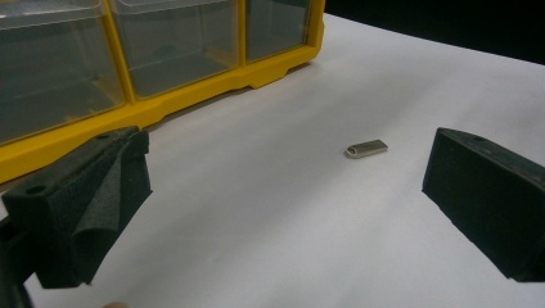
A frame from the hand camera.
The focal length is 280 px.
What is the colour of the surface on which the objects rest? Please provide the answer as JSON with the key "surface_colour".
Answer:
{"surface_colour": "white"}
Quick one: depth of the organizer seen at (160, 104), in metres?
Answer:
0.23 m.
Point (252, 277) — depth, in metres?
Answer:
0.15 m.
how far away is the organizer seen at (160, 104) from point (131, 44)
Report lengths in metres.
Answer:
0.05 m.
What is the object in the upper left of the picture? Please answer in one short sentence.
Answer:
It is a yellow-framed organizer with clear compartments.
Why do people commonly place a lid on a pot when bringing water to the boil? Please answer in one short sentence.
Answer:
A lid retains heat, so the water boils more quickly.
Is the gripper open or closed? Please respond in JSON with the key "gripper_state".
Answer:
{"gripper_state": "open"}
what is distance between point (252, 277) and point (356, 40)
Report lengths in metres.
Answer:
0.46 m.
